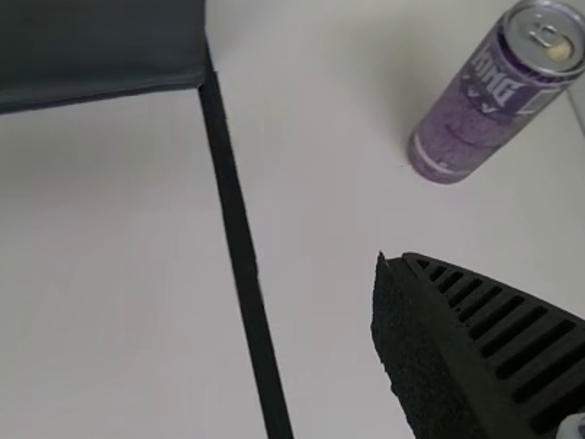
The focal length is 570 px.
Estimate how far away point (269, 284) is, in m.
0.422
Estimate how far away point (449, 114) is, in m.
0.397
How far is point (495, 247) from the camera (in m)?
0.443
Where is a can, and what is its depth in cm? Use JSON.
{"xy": [539, 50], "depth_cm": 32.5}
